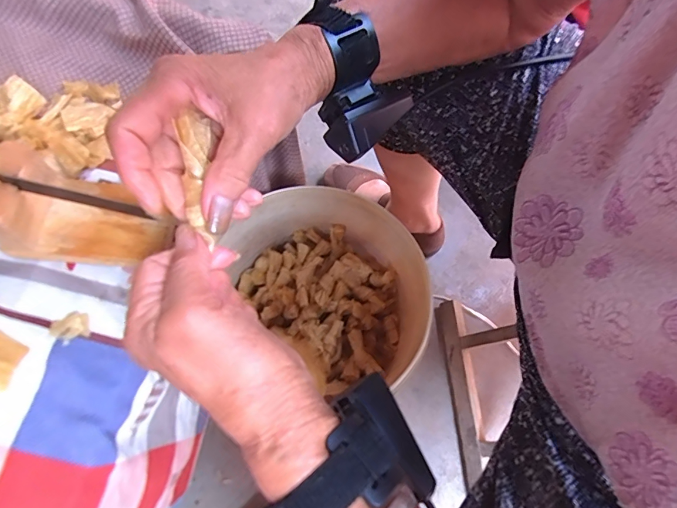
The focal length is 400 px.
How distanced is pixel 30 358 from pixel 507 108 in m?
0.416

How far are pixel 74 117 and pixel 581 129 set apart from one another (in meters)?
0.392

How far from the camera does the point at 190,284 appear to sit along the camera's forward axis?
193mm

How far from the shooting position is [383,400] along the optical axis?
237 mm

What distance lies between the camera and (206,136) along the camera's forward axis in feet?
0.744

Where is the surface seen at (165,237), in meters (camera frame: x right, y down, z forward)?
(-0.133, -0.012, 0.311)

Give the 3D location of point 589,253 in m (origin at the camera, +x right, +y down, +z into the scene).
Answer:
(0.136, 0.000, 0.218)

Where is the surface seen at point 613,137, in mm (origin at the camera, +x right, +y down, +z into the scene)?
(136, -58, 200)

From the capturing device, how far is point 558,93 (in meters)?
0.253

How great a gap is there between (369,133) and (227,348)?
0.598 ft

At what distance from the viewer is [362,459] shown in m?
0.177

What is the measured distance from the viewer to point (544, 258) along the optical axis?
0.241 meters

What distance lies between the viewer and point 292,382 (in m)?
0.186

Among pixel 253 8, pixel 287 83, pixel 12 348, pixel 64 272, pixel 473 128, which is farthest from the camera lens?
pixel 253 8

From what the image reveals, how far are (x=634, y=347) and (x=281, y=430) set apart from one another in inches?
5.87

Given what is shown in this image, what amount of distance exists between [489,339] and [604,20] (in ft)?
1.543

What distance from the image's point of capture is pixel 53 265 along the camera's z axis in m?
0.309

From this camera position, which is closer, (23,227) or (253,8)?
(23,227)

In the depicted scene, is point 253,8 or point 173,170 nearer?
point 173,170

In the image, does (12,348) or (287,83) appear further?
(12,348)

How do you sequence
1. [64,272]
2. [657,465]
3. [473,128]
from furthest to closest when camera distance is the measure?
[473,128], [64,272], [657,465]

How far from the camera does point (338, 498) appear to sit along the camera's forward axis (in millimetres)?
164

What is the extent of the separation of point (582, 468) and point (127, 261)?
13.67 inches
